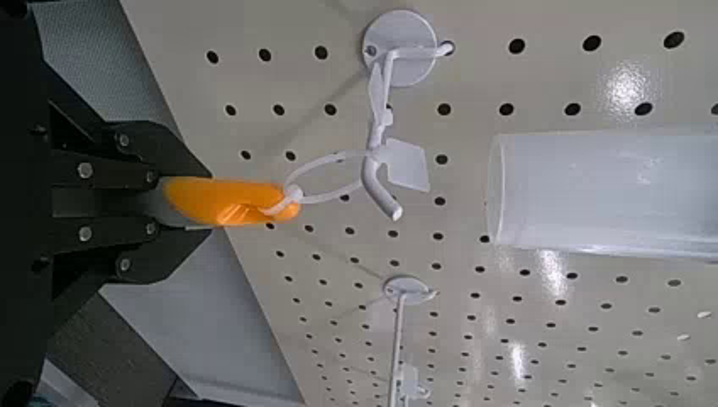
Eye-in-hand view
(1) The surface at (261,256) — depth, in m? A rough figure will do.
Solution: 0.28
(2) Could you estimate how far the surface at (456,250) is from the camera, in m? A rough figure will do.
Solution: 0.24
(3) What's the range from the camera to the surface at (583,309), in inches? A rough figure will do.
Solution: 10
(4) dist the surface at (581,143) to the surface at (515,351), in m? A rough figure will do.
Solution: 0.27
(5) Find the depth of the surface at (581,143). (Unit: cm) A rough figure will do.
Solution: 8
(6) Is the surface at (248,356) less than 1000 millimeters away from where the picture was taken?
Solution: Yes
